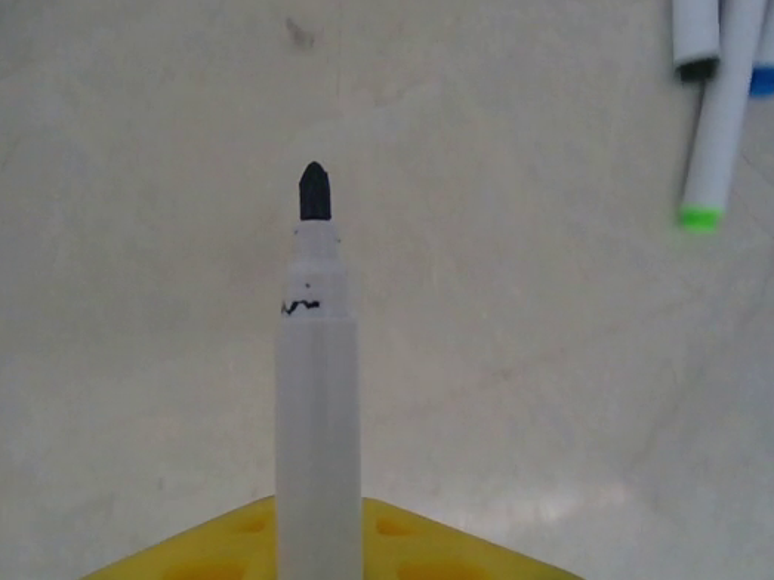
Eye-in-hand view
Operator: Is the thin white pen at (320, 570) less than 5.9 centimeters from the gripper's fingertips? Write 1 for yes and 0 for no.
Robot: 1
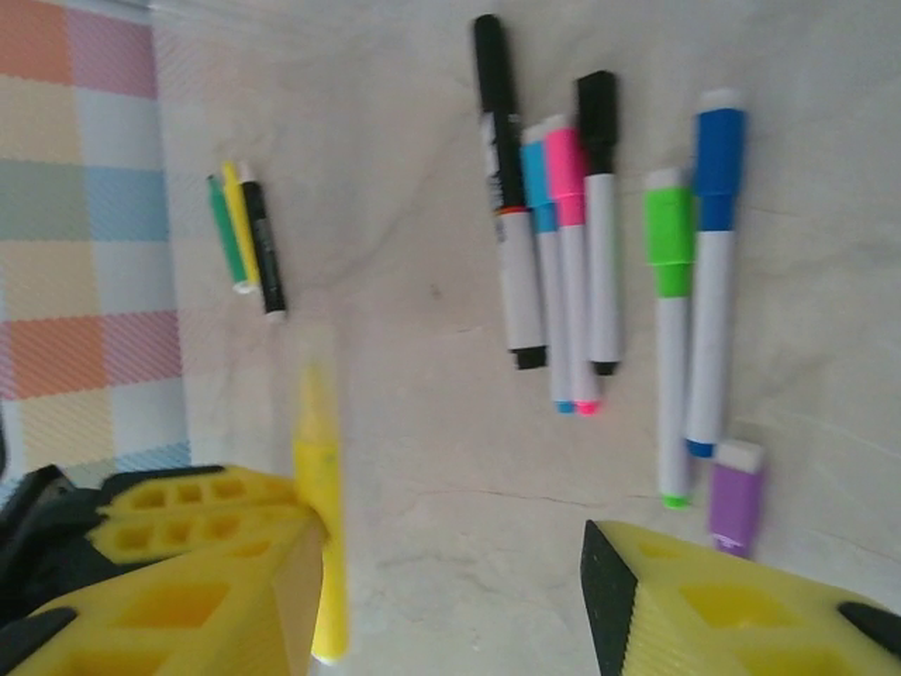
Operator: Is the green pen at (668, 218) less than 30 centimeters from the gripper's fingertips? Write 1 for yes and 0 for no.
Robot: 1
